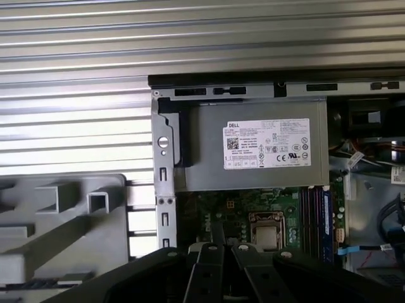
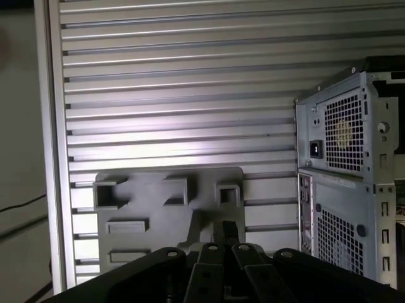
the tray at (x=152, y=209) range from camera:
36.6 centimetres
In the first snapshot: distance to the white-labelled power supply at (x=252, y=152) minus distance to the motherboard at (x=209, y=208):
-14.4 centimetres
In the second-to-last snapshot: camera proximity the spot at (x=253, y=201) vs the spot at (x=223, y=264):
the spot at (x=223, y=264)
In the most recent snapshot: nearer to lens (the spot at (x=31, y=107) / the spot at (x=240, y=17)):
the spot at (x=240, y=17)
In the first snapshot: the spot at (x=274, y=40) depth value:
37.0 centimetres
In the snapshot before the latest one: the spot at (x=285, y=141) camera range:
22.3 centimetres
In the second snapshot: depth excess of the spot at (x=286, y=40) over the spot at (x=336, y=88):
10.7 centimetres
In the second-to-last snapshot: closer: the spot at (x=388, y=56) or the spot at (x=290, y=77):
the spot at (x=290, y=77)
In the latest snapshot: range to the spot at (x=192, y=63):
36.6 centimetres
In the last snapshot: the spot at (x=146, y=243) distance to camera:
36.7 centimetres
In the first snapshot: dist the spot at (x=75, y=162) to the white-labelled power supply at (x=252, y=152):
28.9 centimetres
